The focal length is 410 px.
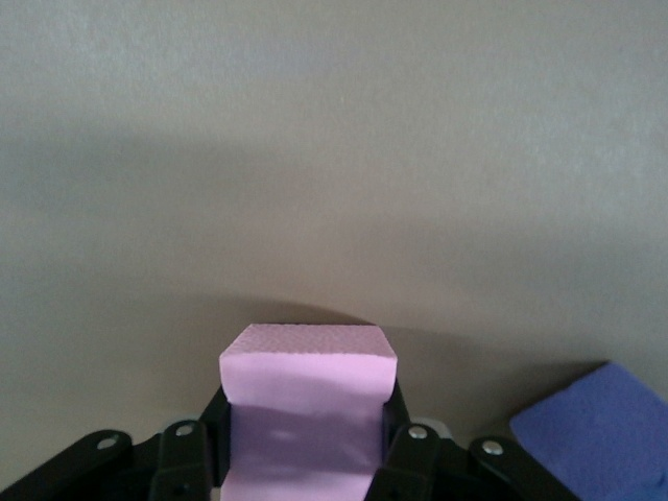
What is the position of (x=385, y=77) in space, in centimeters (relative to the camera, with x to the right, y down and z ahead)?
(2.0, -7.2, 16.3)

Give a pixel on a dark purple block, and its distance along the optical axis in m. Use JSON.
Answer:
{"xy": [600, 429], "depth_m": 0.167}

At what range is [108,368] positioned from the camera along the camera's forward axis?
201 mm

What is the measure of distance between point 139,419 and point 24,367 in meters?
0.062

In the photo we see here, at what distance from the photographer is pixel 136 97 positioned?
16.8 centimetres

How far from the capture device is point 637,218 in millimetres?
173

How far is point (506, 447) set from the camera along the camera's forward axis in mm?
105

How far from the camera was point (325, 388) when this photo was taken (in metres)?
0.127

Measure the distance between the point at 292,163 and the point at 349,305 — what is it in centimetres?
6.9

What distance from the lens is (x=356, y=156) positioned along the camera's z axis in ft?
0.561

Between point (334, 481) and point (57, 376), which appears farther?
point (57, 376)

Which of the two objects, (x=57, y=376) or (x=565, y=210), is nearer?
(x=565, y=210)

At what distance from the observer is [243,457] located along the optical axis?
0.128 metres

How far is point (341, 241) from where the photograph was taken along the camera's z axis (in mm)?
181

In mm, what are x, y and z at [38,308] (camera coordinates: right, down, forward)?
(-145, 26, 194)

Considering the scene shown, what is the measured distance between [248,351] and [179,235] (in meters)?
0.080

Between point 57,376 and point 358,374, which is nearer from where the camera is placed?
point 358,374

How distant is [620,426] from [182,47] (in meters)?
0.235
